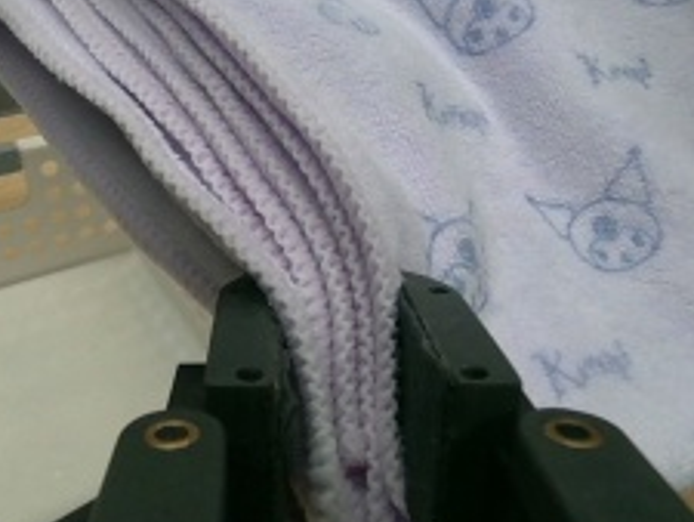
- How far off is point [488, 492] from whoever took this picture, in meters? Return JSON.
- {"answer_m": 0.080}
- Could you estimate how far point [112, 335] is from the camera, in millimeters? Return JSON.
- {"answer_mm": 350}
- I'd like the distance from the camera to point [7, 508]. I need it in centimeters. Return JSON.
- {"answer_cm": 26.8}
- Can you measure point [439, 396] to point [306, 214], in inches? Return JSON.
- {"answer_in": 1.3}
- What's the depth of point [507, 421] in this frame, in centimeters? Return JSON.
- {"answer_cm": 7.7}
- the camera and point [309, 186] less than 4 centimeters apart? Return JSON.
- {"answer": false}
